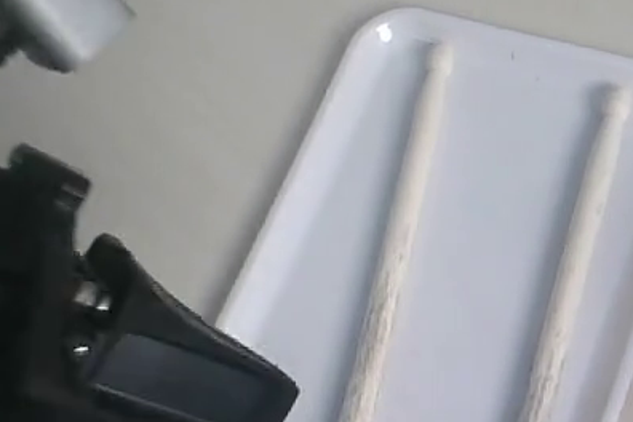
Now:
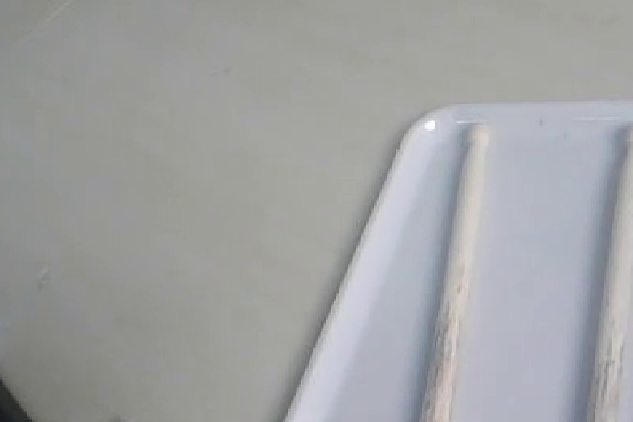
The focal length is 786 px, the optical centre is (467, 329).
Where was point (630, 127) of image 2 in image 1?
[610, 90]
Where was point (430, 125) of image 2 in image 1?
[385, 33]
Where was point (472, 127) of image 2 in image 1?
[434, 47]
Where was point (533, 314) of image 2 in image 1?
[474, 300]
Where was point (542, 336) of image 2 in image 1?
[481, 328]
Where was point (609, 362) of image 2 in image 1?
[548, 374]
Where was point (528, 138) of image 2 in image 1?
[495, 75]
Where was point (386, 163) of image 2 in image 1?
[328, 70]
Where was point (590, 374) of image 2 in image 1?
[526, 383]
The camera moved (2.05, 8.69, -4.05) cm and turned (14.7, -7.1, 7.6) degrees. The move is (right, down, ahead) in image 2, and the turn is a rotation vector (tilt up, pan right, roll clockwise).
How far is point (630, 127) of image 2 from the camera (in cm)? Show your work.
Match in image 1: (610, 90)
Lens distortion: small
Corrected for the turn = (610, 90) rotated by (-14.7, 7.1, -7.6) degrees = (685, 272)
Shift in y = 272 - 127 = 145 px
Pixels from centre = 272 - 329 = -57 px
Depth = (focal length * move down - pixels from centre * move ahead) / shift = (786 * 8.69 - (-57) * (-4.05)) / 145 = (6830.34 - 230.85) / 145 = 6599.49 / 145 = 45.5 cm
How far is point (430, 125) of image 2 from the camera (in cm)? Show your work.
Match in image 1: (385, 33)
Lens distortion: small
Corrected for the turn = (385, 33) rotated by (-14.7, 7.1, -7.6) degrees = (462, 254)
Shift in y = 254 - 125 = 129 px
Pixels from centre = 254 - 329 = -75 px
Depth = (focal length * move down - pixels from centre * move ahead) / shift = (786 * 8.69 - (-75) * (-4.05)) / 129 = (6830.34 - 303.75) / 129 = 6526.59 / 129 = 50.6 cm
